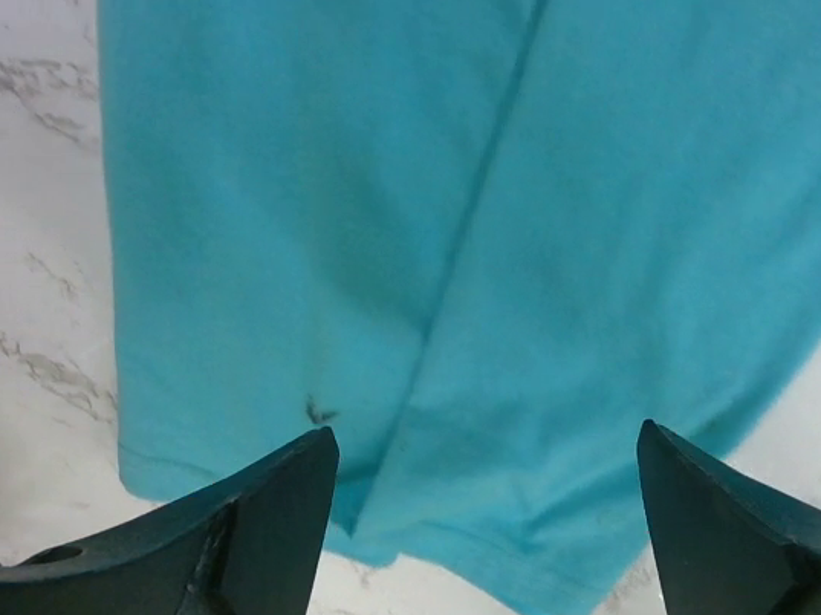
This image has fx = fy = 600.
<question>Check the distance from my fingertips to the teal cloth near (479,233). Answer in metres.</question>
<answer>roughly 0.062 m</answer>
